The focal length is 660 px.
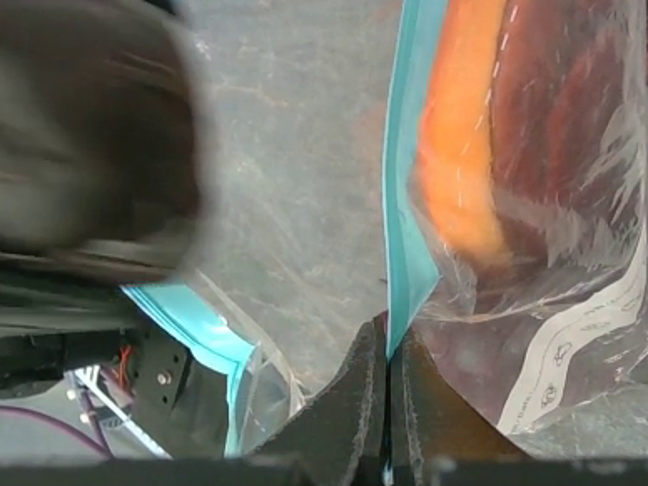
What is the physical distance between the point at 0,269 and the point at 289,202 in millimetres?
366

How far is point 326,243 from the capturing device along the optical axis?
0.455 metres

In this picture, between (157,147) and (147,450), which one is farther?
(147,450)

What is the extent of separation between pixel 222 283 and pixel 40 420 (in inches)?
12.35

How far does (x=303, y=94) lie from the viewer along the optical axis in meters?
0.459

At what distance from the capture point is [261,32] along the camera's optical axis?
479 mm

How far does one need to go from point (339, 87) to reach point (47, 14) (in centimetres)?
34.8

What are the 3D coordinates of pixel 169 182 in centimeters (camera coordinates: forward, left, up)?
(11.2, 2.5, 1.0)

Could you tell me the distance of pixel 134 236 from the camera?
0.112 meters

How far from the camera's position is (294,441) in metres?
0.084

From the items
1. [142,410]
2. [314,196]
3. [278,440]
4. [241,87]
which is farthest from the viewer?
[142,410]

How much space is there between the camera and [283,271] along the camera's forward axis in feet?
1.581

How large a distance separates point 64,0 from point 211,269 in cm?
43.2

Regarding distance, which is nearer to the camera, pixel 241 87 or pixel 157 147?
pixel 157 147

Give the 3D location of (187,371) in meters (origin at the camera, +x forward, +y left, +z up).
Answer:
(0.550, 0.110, -0.105)

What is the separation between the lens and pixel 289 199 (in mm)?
473

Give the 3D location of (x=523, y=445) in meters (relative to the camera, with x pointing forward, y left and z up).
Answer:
(0.372, -0.117, -0.119)

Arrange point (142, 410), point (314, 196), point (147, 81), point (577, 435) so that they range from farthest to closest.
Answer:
point (142, 410), point (314, 196), point (577, 435), point (147, 81)

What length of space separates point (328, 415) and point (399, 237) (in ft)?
0.133

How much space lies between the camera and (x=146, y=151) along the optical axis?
10.9 centimetres

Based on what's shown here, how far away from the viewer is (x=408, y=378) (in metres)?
0.108

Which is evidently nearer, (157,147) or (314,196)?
(157,147)
